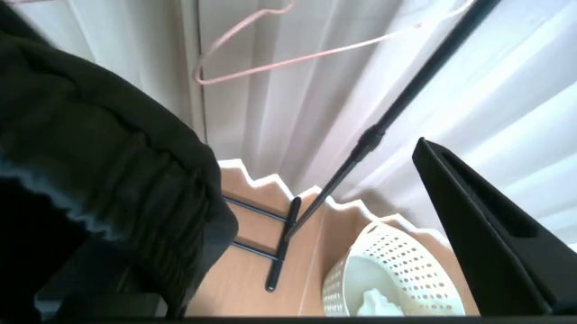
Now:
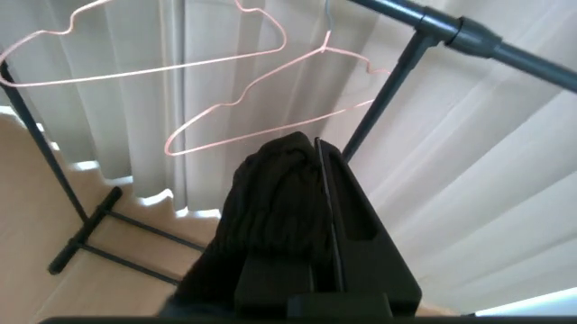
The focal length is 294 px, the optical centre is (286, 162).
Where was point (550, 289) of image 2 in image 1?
out of view
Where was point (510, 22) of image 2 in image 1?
out of view
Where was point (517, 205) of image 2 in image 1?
out of view
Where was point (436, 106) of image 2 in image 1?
[520, 23]
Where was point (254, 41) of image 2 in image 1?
out of view
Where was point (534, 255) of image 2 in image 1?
out of view
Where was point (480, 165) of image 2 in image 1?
[561, 97]
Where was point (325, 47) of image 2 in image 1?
out of view
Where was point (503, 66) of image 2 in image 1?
out of view
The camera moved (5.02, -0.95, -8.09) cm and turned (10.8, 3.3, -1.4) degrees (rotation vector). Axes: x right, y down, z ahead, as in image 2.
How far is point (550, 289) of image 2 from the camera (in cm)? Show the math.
Match in image 1: out of view, so can't triangulate
Depth: about 104.2 cm
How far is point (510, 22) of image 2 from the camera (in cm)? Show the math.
Match in image 1: out of view, so can't triangulate
Depth: about 49.3 cm
